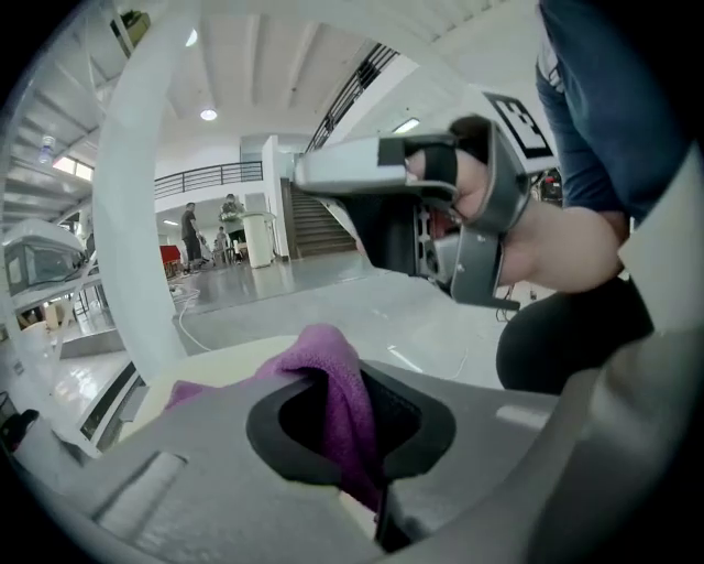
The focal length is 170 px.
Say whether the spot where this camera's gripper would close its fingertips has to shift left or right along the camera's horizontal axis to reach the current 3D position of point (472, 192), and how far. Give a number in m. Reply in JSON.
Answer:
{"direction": "right", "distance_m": 0.086}

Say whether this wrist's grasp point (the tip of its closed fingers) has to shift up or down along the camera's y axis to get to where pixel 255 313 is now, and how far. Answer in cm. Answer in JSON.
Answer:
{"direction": "down", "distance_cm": 12.1}

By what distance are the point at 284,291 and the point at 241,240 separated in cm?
241.8

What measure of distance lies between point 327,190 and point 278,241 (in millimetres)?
2651

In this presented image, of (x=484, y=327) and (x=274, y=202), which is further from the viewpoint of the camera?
(x=274, y=202)

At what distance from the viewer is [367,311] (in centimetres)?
107.0

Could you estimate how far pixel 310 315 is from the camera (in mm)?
897

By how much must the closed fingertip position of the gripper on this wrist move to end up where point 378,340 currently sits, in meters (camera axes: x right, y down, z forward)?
(0.138, 0.265, 0.708)

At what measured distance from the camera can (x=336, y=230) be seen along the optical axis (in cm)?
337.2

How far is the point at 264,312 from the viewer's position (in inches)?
31.12

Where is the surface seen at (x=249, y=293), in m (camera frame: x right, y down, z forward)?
(-0.611, 0.087, 0.910)

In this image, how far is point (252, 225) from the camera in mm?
1940

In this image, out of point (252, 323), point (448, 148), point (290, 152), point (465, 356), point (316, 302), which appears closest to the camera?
point (448, 148)

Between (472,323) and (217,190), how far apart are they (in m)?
6.944

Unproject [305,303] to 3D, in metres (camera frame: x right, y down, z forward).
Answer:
(-0.249, 0.134, 0.888)

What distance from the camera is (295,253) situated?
2568mm

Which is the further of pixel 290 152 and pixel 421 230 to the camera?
pixel 290 152

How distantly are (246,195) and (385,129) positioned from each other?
4779mm

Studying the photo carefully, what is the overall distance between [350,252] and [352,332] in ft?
6.149

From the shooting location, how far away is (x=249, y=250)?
2035mm

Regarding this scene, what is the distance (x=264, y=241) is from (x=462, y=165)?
7.855 ft

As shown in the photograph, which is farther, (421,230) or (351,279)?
(351,279)

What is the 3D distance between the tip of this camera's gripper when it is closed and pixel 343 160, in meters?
0.140

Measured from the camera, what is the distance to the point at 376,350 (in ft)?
2.470

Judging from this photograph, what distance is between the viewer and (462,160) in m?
0.095

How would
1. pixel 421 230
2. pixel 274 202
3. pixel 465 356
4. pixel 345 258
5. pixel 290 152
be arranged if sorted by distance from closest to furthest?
pixel 421 230, pixel 465 356, pixel 345 258, pixel 274 202, pixel 290 152

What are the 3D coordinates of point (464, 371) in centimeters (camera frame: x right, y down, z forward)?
(47.5, 38.6, 56.0)
